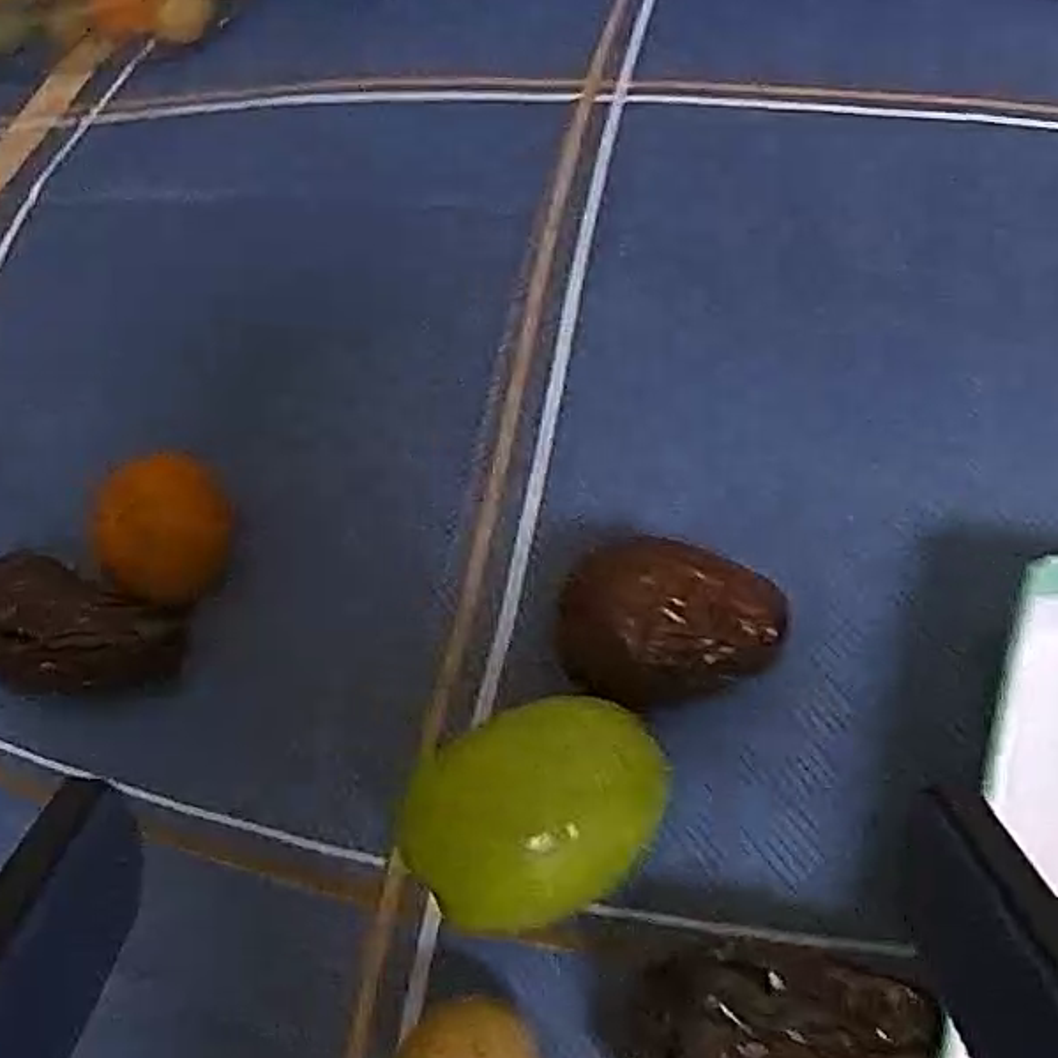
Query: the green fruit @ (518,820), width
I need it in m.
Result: Approximately 0.047 m
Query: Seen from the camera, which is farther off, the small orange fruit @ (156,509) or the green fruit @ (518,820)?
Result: The small orange fruit
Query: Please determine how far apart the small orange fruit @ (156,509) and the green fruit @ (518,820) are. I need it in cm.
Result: Approximately 11.3 cm
